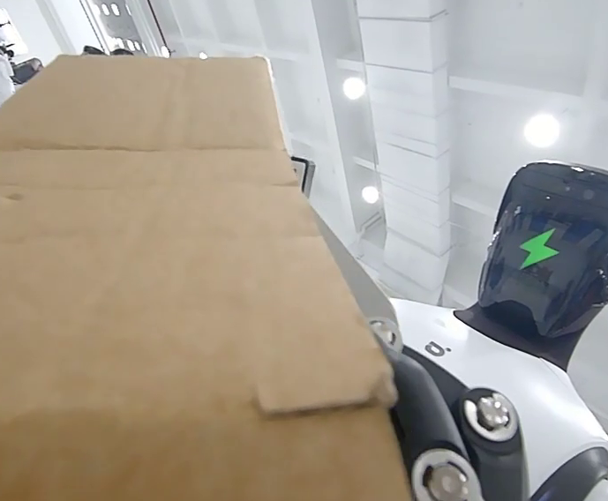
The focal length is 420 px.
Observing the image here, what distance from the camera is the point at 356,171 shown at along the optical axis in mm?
6937

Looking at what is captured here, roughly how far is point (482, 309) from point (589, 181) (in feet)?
0.68

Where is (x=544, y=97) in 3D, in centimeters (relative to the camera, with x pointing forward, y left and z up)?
(448.7, -262.7, 165.7)

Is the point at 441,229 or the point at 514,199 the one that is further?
the point at 441,229

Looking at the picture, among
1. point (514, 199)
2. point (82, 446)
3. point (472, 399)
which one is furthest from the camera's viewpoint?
point (514, 199)

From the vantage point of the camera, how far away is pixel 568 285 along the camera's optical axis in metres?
0.52

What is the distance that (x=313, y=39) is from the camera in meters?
5.70

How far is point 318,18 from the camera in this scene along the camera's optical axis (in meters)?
5.49

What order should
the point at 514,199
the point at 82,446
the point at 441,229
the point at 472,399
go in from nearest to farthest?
the point at 82,446 < the point at 472,399 < the point at 514,199 < the point at 441,229

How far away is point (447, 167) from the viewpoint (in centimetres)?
572.9

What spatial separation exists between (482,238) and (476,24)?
9.696 feet

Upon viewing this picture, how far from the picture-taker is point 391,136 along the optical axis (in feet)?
18.89

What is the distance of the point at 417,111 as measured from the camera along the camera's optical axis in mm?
5248

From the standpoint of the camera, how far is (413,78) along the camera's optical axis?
501.8 cm

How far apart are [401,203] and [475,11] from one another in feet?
9.07

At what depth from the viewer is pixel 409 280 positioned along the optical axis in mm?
7217

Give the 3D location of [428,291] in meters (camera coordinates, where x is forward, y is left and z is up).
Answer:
(7.122, -2.035, -0.661)

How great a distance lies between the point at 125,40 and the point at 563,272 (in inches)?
356.77

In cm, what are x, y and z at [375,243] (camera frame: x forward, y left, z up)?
(767.4, -127.7, 14.2)

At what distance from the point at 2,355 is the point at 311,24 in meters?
6.33

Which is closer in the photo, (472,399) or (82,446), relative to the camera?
(82,446)

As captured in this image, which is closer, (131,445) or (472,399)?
(131,445)

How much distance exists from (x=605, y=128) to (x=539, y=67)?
3.005 ft
